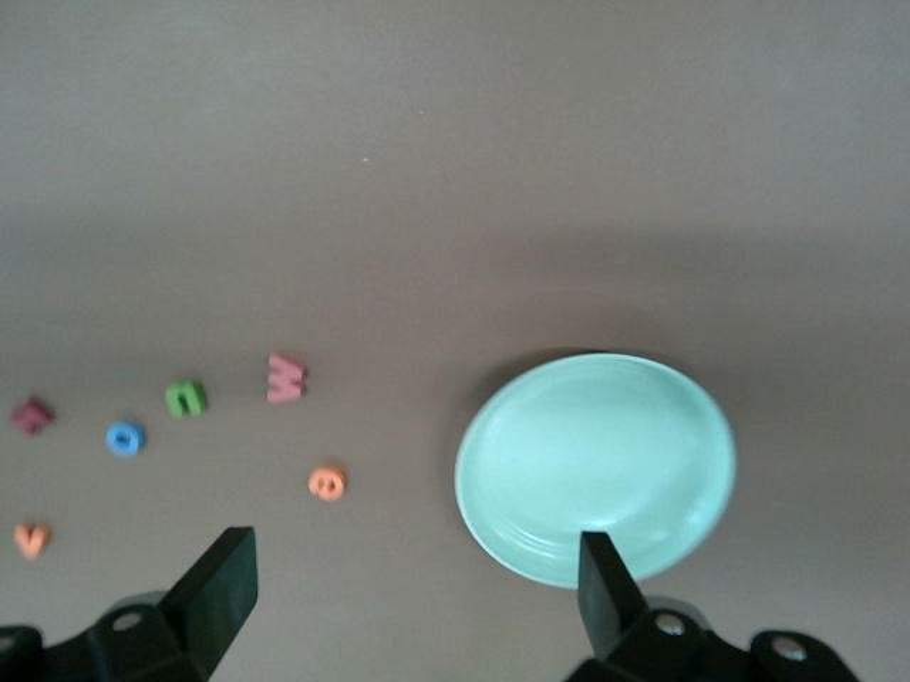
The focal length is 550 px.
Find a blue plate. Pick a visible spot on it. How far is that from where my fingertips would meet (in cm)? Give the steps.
Where the fingertips would meet: pixel (422, 543), depth ≈ 16.4 cm
Blue plate: pixel (599, 441), depth ≈ 40.7 cm
Forward = object depth - fingertip depth = 40.7 - 16.4 = 24.3 cm
Right of the fingertips ≈ 11.5 cm
Down from the fingertips ≈ 1.3 cm
Straight-line distance = √(forward² + right² + down²) = √(24.3² + 11.5² + 1.3²) = 26.9 cm
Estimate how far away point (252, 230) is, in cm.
36.3
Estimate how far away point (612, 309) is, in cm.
37.6
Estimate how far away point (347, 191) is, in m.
0.353
